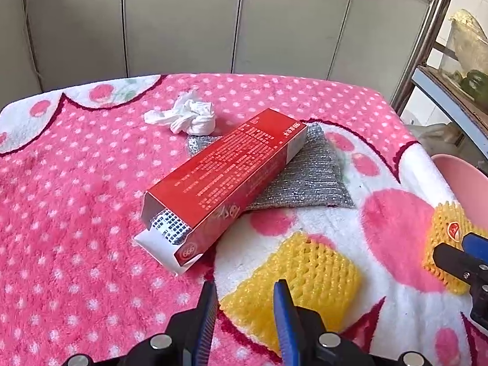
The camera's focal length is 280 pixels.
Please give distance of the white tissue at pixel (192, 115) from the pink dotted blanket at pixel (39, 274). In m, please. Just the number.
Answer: 0.177
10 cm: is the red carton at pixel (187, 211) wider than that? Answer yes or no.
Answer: no
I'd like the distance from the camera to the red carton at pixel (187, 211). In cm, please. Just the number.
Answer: 16.1
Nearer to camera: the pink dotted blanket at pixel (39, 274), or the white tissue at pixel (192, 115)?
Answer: pink dotted blanket
